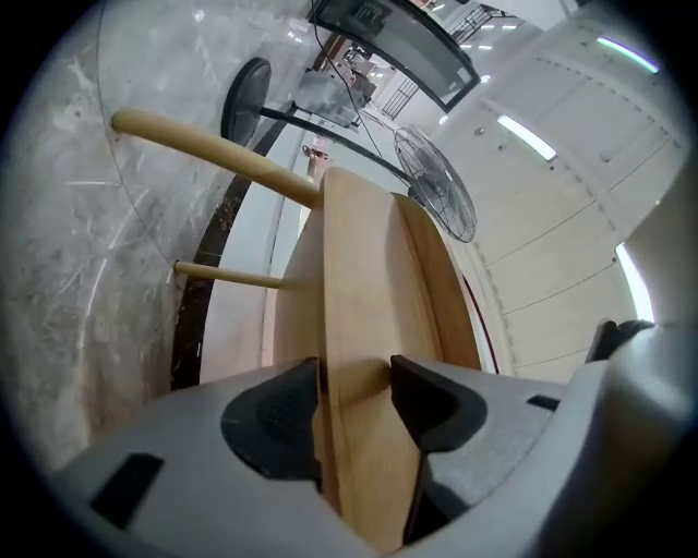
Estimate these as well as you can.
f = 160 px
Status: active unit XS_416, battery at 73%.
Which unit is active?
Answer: Unit XS_416
camera to the wooden panel @ (x=364, y=317) distance pls
Give it in cm. A rough figure will do.
Answer: The camera is 11 cm from the wooden panel @ (x=364, y=317).
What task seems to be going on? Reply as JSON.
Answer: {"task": "gripping or handling a wooden item with peg-like legs"}
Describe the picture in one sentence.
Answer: A fisheye view shows a grey gripper with dark pads holding a pale wooden item with round legs, with a fan, a dark framed screen-like panel and strip lights in the room behind.
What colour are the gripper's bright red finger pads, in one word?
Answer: Black
